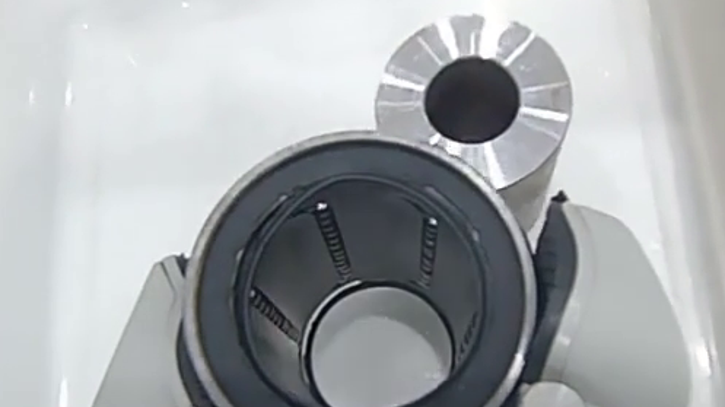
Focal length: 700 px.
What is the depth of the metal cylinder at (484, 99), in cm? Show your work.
True size ~ 3.8 cm
Edges: (401, 44), (559, 150)
Size in pixels = sqrt((559 - 401)**2 + (150 - 44)**2) = 190 px
Distance = focal length * true size / size in pixels = 700 * 3.8 / 190 = 14.0 cm
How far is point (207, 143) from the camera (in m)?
0.198
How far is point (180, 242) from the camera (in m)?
0.192
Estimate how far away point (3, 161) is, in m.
0.197
